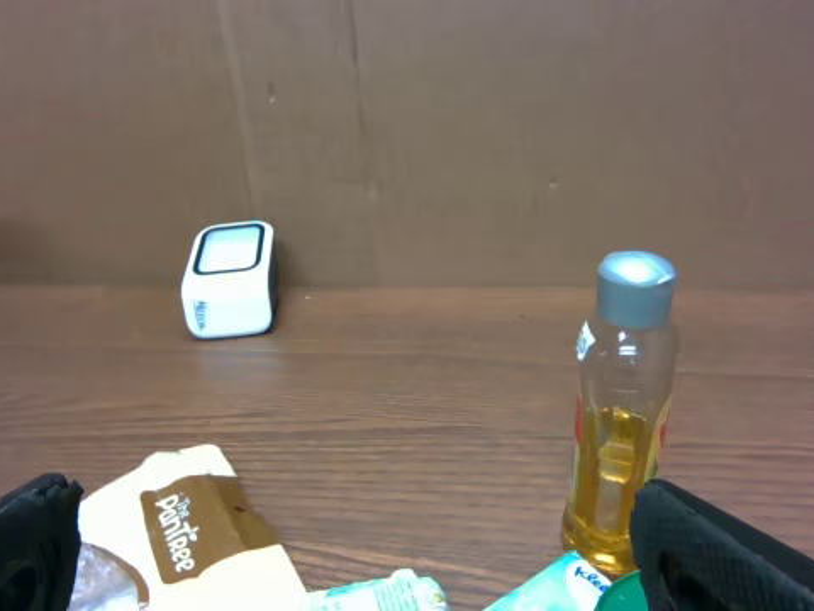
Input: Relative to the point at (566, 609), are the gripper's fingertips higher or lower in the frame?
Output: Higher.
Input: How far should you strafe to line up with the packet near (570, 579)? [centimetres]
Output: Right 9.3 cm.
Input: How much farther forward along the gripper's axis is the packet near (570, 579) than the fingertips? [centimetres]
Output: 10.5 cm.
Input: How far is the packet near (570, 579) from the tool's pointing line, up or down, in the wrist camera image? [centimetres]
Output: Down 14.9 cm.
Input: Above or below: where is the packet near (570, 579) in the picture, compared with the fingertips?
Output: Below.
